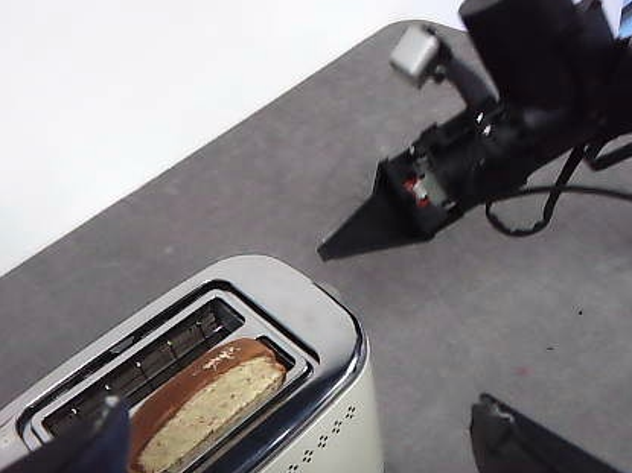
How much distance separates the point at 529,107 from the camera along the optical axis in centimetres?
46.2

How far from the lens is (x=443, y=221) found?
0.500 meters

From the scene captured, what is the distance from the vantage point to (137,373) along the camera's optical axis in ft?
1.537

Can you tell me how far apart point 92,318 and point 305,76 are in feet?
1.628

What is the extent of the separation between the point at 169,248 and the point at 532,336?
16.11 inches

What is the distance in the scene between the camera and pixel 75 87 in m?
0.777

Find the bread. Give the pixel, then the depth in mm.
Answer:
(203,405), 382 mm

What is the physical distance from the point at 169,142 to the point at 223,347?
0.573 m

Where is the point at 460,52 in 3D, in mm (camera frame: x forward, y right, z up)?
(1089, 221, 282)

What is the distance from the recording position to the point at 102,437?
4.32 inches

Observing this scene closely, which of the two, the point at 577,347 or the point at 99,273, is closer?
the point at 577,347

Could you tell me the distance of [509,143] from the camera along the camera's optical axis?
468mm

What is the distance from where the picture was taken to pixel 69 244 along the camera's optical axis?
2.720 ft

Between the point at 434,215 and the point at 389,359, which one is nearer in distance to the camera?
the point at 434,215

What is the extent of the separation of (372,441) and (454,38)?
2.638 feet

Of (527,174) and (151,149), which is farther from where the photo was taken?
(151,149)

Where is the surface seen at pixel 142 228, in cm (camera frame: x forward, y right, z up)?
(83.2, -20.9, 0.9)

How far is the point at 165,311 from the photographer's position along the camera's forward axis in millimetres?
487
